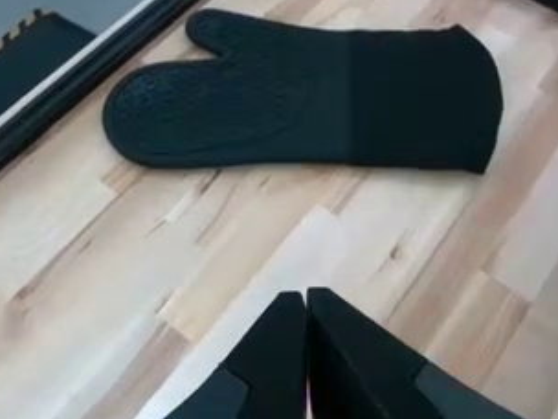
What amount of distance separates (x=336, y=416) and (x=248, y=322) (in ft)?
1.17

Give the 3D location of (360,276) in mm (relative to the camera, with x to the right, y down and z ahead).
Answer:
(61, 51, 455)

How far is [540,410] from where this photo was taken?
1.346 ft

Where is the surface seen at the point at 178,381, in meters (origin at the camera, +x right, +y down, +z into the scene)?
(-0.071, 0.120, 0.412)

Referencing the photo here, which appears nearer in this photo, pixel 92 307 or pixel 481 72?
pixel 92 307

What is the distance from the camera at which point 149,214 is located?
18.77 inches

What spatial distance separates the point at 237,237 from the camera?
0.47 m

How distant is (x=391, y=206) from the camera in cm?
48.6

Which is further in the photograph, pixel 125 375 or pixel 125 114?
pixel 125 114

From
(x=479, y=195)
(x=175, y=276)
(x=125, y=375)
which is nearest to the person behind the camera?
(x=125, y=375)

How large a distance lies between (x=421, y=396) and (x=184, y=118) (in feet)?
1.51

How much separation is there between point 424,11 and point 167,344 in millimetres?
408

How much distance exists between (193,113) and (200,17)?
0.387 feet

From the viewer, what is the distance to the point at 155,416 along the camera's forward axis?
0.40 metres

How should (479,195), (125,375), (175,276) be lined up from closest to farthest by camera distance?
(125,375) → (175,276) → (479,195)

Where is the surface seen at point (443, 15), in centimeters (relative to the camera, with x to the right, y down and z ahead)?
(16.2, -19.2, 59.7)

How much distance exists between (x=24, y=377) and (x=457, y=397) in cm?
40.8

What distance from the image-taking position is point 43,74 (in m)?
1.68

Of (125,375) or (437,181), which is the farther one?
(437,181)

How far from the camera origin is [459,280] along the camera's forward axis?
0.46 metres

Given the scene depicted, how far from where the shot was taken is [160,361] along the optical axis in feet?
1.37

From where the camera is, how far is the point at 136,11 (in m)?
0.57

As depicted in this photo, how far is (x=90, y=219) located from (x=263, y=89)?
18.5 centimetres
